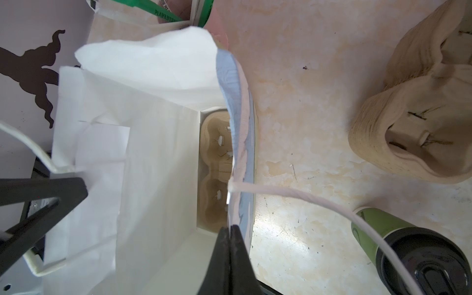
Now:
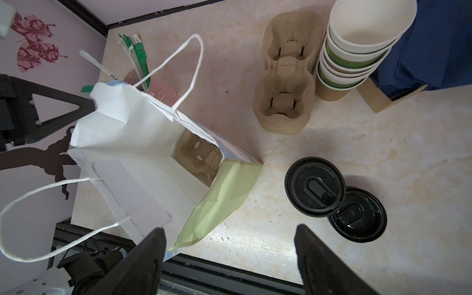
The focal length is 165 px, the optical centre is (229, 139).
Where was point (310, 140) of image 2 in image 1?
[396, 178]
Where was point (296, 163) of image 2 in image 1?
[411, 232]
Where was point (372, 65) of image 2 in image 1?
out of view
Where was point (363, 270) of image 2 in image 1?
out of view
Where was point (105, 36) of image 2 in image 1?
out of view
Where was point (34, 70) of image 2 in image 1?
out of view
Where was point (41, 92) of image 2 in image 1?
moved
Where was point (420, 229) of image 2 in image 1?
out of view
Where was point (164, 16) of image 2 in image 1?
out of view
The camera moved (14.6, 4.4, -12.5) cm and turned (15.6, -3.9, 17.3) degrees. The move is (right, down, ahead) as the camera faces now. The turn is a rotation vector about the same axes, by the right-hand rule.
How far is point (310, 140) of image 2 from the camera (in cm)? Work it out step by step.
In image 1: (396, 178)
Lens distortion: small
With the camera's turn undone = (396, 178) rotated by (-15.6, 3.9, -17.3) degrees = (445, 170)
Parallax in x = 445 − 310 = 135 px
Pixels from centre = 445 − 229 = 216 px
Depth = (focal length × move right − pixels from centre × move ahead) / parallax = (165 × 14.6 − 216 × (-12.5)) / 135 = (2409 − (-2700)) / 135 = 5109 / 135 = 37.8 cm
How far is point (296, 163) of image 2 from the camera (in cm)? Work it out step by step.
In image 1: (411, 232)
Lens distortion: small, but non-square pixels can throw off triangulation
Depth ≈ 28.3 cm
